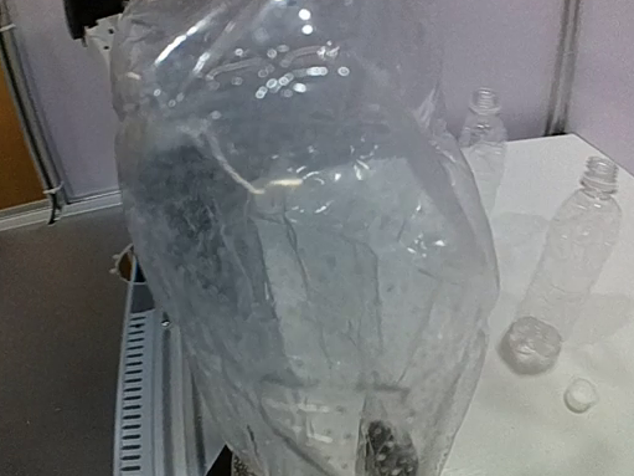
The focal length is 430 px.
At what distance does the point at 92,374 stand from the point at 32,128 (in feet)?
1.413

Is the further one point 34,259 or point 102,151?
point 102,151

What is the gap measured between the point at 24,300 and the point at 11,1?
449 millimetres

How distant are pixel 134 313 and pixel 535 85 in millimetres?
828

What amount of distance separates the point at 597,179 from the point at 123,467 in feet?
1.533

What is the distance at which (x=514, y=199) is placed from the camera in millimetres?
606

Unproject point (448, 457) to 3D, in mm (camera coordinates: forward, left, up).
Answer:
(319, -113, -186)

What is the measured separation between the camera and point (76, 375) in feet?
1.306

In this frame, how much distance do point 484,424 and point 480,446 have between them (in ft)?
0.075

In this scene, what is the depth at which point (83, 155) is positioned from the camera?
0.637m

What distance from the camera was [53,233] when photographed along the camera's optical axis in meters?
0.610

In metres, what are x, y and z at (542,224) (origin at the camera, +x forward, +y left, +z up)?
(0.552, -0.322, 0.017)

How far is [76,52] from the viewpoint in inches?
21.12

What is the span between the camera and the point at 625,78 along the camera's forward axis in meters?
0.609

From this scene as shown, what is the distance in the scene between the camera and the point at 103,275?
1.719ft

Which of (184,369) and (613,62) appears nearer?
(184,369)

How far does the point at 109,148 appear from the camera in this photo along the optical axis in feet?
2.110

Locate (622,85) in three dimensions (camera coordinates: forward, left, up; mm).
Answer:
(621, -574, 275)

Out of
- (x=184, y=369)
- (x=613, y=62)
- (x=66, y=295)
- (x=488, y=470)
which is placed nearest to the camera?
(x=488, y=470)

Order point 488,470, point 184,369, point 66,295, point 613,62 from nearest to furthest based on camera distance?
point 488,470
point 184,369
point 66,295
point 613,62

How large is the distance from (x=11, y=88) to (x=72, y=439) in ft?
1.742

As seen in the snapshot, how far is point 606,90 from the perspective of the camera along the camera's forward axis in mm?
664

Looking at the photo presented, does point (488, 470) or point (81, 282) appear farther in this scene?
point (81, 282)
